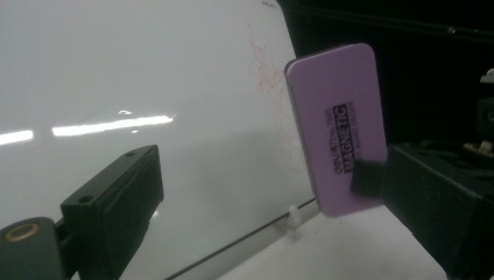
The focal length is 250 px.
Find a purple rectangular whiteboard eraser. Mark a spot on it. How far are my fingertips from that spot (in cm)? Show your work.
Where the fingertips would meet: at (270, 154), depth: about 11.2 cm
Purple rectangular whiteboard eraser: at (331, 77), depth: about 15.3 cm
Ahead = object depth - fingertip depth = 15.3 - 11.2 = 4.1 cm
Right of the fingertips: about 4.1 cm
Down from the fingertips: about -4.4 cm
Straight-line distance = sqrt(ahead^2 + right^2 + down^2) = sqrt(4.1^2 + 4.1^2 + (-4.4)^2) = 7.3 cm
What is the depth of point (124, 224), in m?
0.068
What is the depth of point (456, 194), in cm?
6.4
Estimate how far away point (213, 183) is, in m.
0.224
